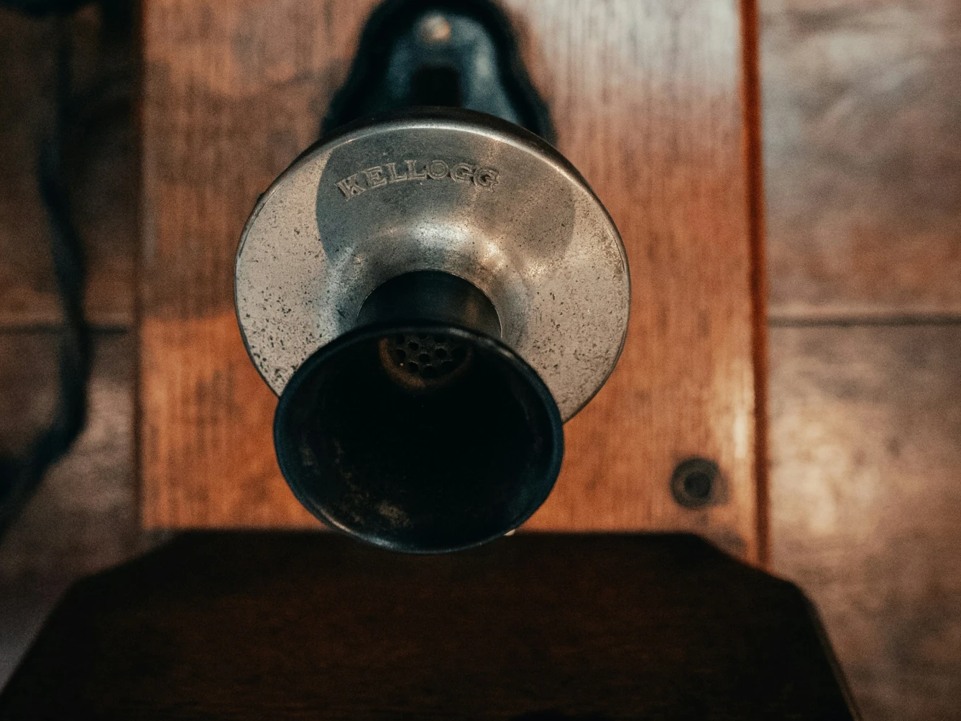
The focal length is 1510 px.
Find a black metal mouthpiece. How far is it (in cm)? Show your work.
Location: (420, 423)
Opposite edges: (278, 409), (558, 436)
Apparent span = √((558 − 278)² + (436 − 409)²) = 281 px
Actual span ≈ 7.1 cm
Depth = focal length × actual span ÷ apparent span = 1510 × 7.1 ÷ 281 = 38.2 cm
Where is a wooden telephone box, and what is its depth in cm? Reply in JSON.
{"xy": [658, 495], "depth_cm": 48.7}
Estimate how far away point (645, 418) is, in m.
0.487
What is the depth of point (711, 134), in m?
0.490
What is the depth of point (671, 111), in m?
0.491
